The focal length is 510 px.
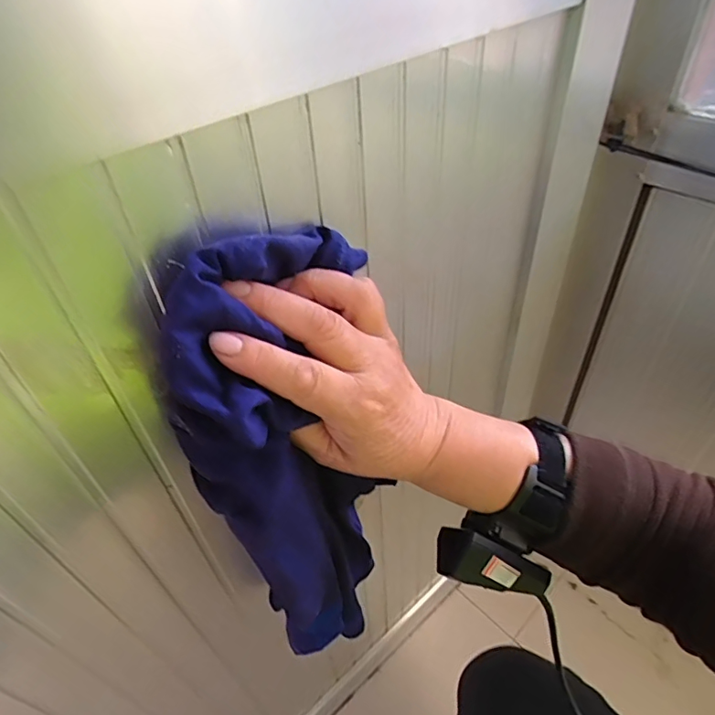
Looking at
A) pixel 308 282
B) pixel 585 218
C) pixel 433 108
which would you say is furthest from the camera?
pixel 585 218

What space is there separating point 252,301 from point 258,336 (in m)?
0.016

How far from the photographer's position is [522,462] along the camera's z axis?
0.299 metres

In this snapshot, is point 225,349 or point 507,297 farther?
point 507,297

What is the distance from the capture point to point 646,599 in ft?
1.037

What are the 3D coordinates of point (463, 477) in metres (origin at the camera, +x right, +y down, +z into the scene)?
(0.061, 0.070, 0.295)

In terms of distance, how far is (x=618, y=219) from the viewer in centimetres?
55.7

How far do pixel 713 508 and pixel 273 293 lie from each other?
28.0 cm

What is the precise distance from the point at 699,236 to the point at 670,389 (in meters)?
0.295

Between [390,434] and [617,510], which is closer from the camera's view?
[390,434]

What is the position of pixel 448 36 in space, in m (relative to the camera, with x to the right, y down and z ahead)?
(0.100, -0.353, 0.561)

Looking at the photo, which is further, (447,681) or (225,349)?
(447,681)

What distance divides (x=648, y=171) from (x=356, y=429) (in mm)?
393

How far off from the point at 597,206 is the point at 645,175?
0.082 meters

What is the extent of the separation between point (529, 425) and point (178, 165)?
0.806ft

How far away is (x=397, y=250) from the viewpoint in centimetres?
32.4

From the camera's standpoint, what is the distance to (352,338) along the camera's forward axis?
0.797 feet

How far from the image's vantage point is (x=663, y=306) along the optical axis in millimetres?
638

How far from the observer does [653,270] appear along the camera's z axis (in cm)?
59.6

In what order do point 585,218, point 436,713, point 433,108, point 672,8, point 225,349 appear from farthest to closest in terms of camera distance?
point 436,713 → point 585,218 → point 672,8 → point 433,108 → point 225,349

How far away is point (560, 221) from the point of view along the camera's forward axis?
492 millimetres

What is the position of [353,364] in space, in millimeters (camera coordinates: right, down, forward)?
(-2, 3, 243)

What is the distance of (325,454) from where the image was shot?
26.7 cm
